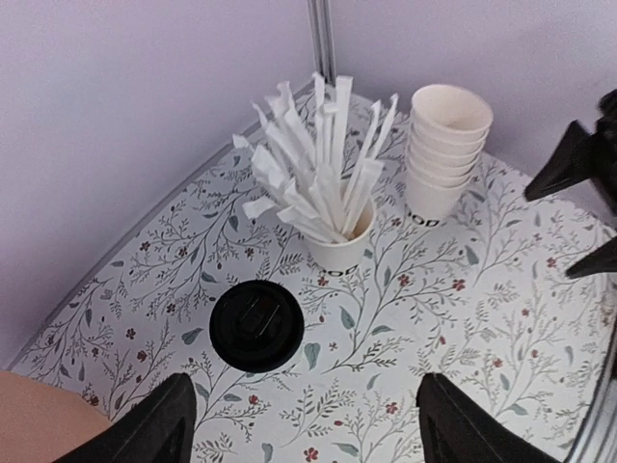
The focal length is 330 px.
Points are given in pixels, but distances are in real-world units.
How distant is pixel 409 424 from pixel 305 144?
1.049 feet

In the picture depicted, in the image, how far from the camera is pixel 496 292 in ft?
1.25

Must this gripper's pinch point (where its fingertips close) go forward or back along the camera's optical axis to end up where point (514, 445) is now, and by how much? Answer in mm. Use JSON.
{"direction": "back", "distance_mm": 42}

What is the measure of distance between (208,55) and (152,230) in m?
0.30

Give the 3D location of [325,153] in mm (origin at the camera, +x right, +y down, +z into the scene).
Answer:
(20, -74, 329)

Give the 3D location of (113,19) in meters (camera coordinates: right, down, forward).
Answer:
(-0.254, -0.273, 0.323)

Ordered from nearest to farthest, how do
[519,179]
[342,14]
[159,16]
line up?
[159,16] < [519,179] < [342,14]

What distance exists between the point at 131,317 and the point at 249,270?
7.53 inches

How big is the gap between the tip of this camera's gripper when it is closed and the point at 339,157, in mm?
276

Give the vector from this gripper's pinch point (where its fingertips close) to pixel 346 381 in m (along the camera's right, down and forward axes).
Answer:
(0.047, 0.127, 0.255)

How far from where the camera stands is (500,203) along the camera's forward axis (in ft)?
1.50

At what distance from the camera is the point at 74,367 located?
38.1 centimetres

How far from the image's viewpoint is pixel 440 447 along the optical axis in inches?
2.99

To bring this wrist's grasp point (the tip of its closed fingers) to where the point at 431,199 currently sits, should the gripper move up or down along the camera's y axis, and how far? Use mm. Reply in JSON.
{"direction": "up", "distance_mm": 85}

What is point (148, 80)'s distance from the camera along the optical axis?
41.6 cm

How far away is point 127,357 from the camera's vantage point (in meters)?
0.39

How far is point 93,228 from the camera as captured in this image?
460mm

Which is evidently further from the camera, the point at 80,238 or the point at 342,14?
the point at 342,14

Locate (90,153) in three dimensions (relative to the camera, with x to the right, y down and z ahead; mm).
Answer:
(-313, -106, 399)

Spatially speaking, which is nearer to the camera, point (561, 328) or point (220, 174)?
point (561, 328)

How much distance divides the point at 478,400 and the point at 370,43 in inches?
25.11

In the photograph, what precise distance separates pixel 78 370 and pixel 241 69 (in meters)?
0.57

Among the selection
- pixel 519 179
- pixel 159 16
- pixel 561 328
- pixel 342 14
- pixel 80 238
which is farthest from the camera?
pixel 342 14

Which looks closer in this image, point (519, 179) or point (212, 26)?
point (212, 26)

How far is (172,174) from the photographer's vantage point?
0.54 m

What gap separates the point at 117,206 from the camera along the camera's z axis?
0.48m

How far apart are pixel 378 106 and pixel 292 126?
0.276 ft
